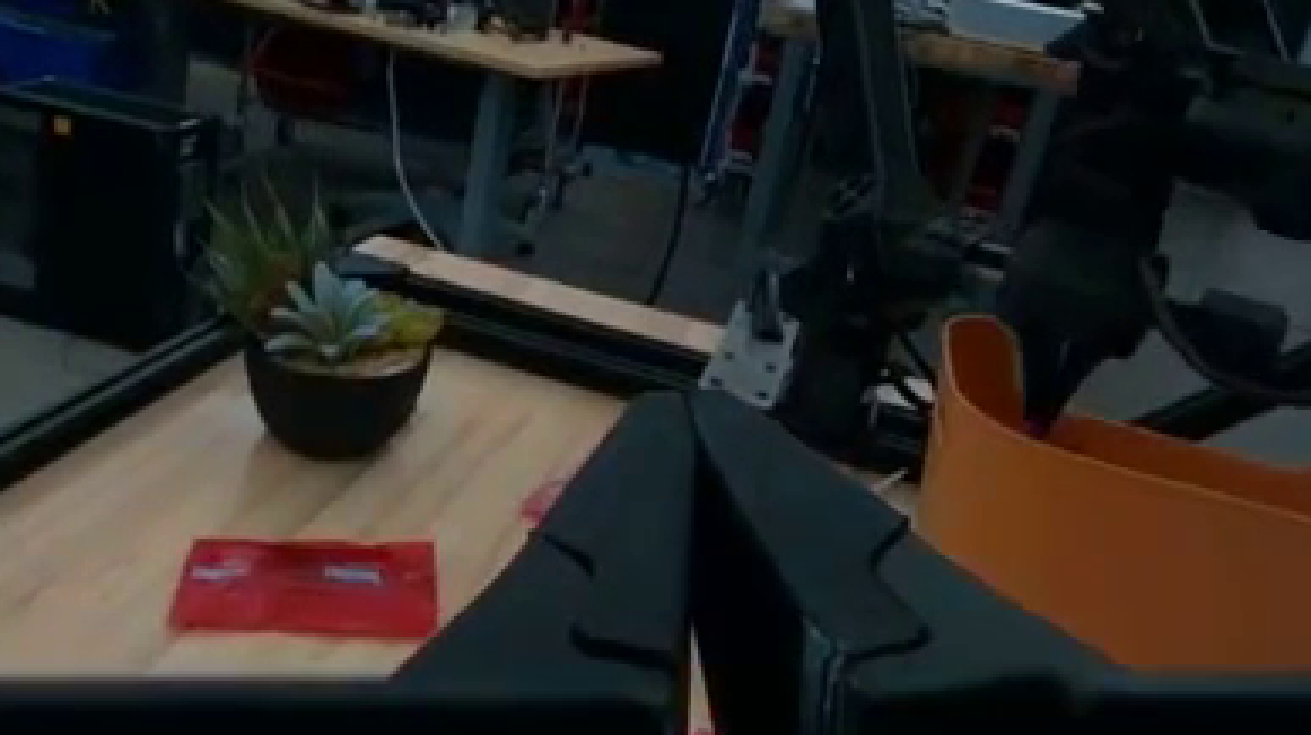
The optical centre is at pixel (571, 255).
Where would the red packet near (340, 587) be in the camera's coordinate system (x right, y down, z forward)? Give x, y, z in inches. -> (-4.0, 5.8, 19.0)
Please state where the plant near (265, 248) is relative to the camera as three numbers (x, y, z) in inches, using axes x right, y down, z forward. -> (-6.3, -0.1, 22.9)
